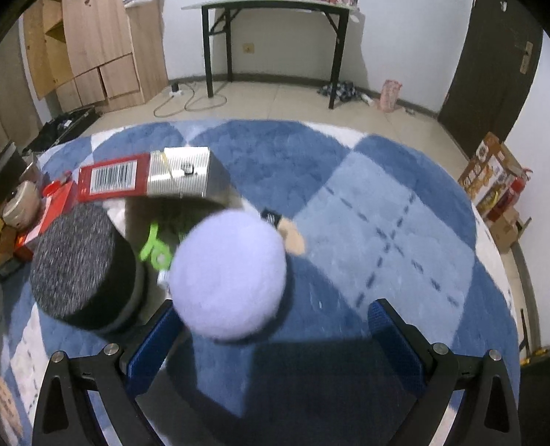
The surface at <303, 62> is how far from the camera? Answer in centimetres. 146.2 centimetres
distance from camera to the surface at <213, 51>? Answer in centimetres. 140.5 centimetres
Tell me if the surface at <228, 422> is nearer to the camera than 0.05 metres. nope
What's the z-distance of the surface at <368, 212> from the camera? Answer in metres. 0.156 metres
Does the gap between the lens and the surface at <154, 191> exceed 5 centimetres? yep
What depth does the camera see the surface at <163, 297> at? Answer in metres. 0.125 metres
